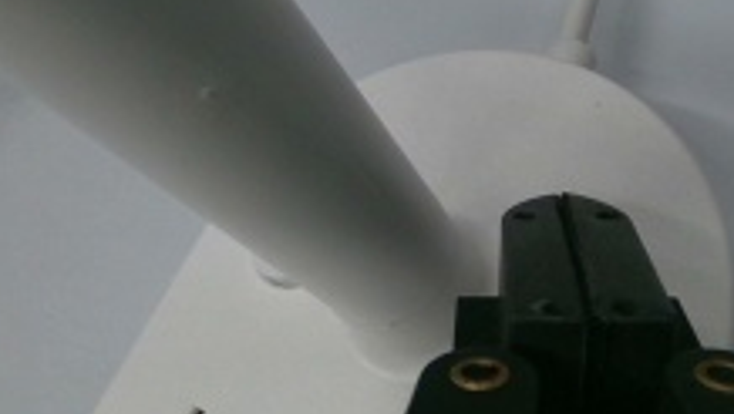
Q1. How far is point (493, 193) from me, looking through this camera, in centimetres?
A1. Roughly 12.4 centimetres

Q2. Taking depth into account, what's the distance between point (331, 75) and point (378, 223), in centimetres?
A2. Roughly 2.1 centimetres

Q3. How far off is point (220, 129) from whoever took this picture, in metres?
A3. Roughly 0.066 metres

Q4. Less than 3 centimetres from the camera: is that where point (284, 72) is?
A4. Nope

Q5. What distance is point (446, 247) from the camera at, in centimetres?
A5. Roughly 8.8 centimetres

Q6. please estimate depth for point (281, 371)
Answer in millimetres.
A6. Roughly 125 millimetres

